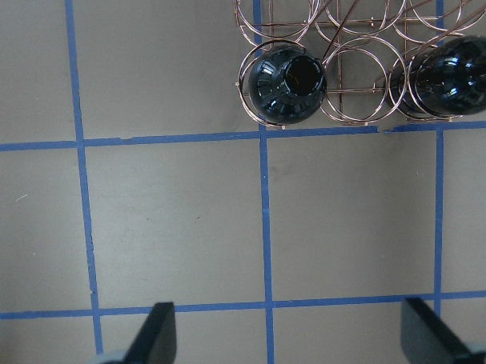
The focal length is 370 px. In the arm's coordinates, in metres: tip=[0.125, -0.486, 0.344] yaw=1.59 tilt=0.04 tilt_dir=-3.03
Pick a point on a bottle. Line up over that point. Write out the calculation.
Bottle: at (287, 78)
Where the gripper would land: (268, 200)
Gap right in the picture ≈ 0.007 m
Gap up in the picture ≈ 0.115 m
Picture right, in the arm's axes = (cos(yaw), sin(yaw)) = (cos(1.59), sin(1.59)) = (-0.019, 1.000)
Picture up, in the arm's axes = (-sin(yaw), cos(yaw)) = (-1.000, -0.019)
Move = gap right × picture right + gap up × picture up = 0.007 × (-0.019, 1.000) + 0.115 × (-1.000, -0.019) = (-0.115, 0.005) m
Target = tip + move = (0.125, -0.486) + (-0.115, 0.005) = (0.010, -0.481) m
Distance to move = √((-0.115)² + 0.005²) = 0.115 m
Lined up before the move (within 0.02 m)? 0.115 ≥ 0.02, so no
